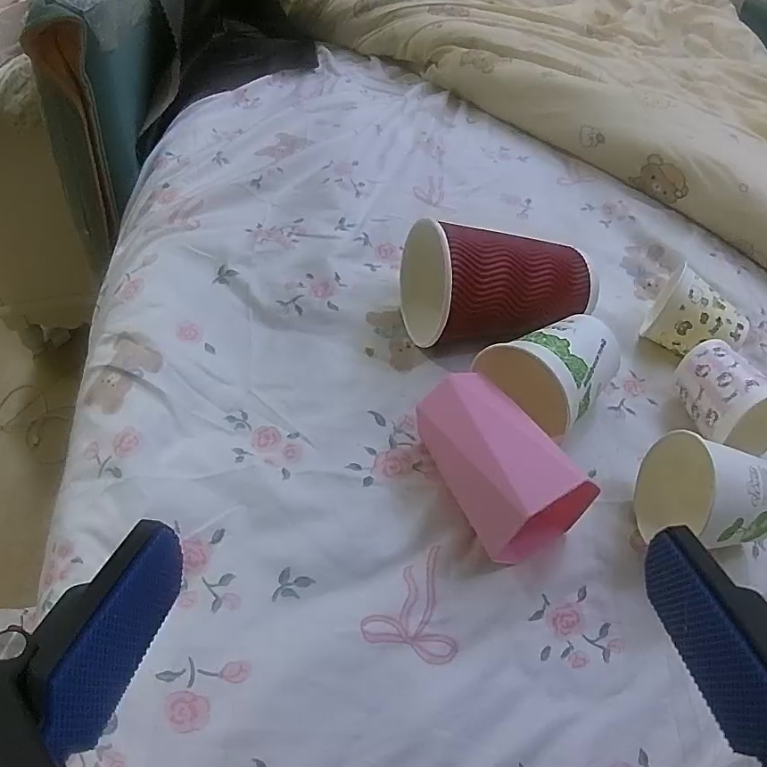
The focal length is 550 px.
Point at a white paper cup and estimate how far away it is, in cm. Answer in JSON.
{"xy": [722, 492], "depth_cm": 24.5}
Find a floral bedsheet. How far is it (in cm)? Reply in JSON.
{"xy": [361, 713], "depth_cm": 21.5}
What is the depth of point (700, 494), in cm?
25.2
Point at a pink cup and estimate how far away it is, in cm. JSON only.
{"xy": [515, 484], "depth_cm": 25.1}
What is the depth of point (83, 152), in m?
0.42
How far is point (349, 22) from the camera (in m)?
0.79
